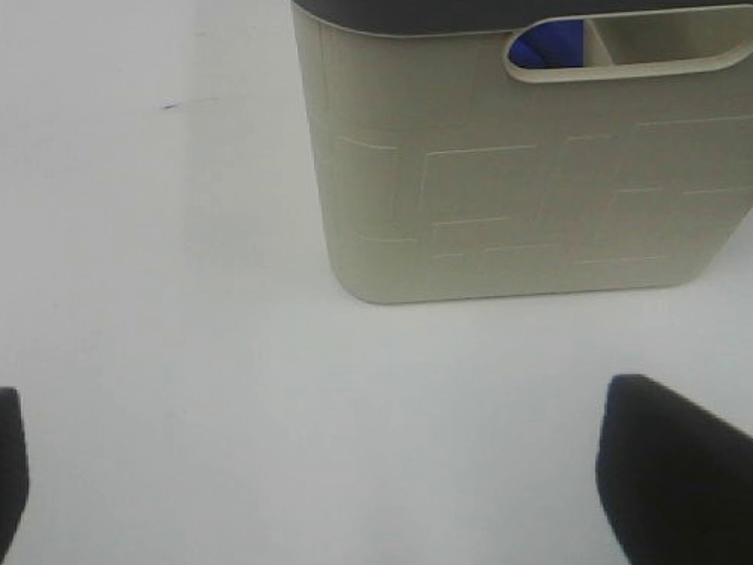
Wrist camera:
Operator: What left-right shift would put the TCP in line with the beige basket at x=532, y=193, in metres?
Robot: Roughly 0.109 metres right for the beige basket at x=532, y=193.
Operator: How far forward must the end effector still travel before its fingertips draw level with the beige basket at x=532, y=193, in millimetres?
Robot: 230 millimetres.
